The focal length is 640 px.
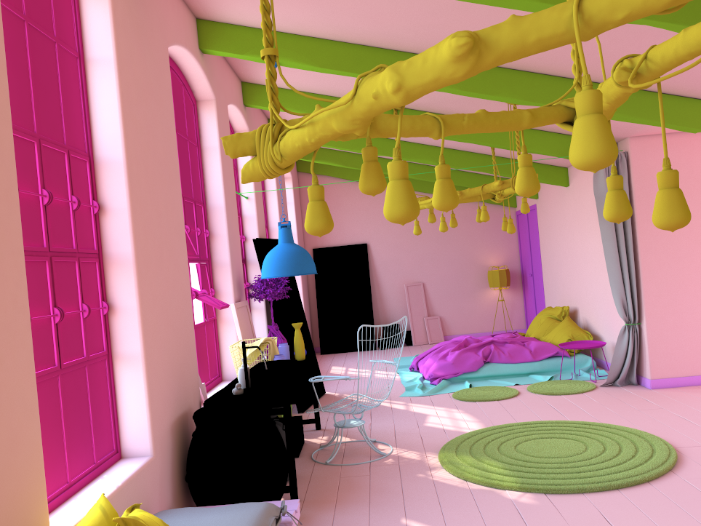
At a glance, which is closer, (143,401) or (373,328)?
(143,401)

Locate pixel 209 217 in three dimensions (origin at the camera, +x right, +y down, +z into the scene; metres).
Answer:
(-1.41, -0.45, 6.46)

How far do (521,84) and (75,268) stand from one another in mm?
4151

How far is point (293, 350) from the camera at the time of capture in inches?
323

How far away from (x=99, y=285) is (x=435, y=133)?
2351 mm

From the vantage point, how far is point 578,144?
1389 mm

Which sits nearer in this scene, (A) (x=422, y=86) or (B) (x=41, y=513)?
(A) (x=422, y=86)

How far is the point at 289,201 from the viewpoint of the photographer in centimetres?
1261

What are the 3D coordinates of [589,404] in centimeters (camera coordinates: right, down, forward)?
(261, 154, 702)

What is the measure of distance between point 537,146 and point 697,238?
6.91 ft

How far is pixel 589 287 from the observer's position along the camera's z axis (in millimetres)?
9297

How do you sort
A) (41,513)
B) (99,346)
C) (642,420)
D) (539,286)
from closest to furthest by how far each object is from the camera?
(41,513) → (99,346) → (642,420) → (539,286)

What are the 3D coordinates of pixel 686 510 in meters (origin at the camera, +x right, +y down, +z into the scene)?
(2.12, 1.56, 4.05)

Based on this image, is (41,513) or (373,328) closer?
(41,513)

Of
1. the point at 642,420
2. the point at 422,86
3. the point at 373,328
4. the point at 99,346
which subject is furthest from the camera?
the point at 373,328

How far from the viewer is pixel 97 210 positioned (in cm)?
381

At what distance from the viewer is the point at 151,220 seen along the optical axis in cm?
420

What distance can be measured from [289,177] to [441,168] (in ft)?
34.1

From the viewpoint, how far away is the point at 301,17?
215 inches

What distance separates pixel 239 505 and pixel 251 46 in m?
4.09

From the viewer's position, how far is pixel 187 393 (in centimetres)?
463

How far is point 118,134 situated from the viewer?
12.7ft

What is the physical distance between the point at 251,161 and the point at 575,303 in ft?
28.1
